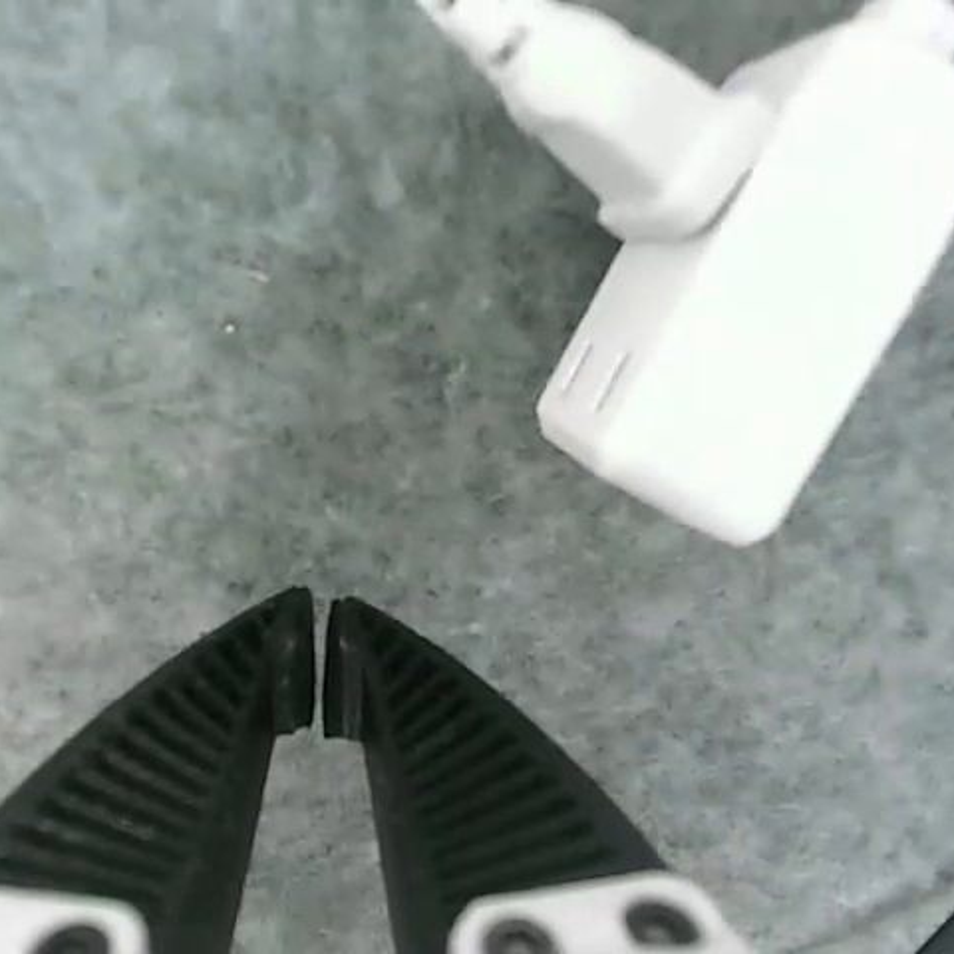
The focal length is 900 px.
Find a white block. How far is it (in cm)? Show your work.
Position in the image: (770, 336)
Edge pixels: (634, 494), (914, 39)
Span in the image = sqrt((914 - 634)^2 + (494 - 39)^2) = 534 px
Actual span: about 4.7 cm
Depth = focal length * actual span / span in the image = 900 * 4.7 / 534 = 7.9 cm
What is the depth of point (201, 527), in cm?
12.2
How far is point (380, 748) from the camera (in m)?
0.098
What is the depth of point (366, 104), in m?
0.106
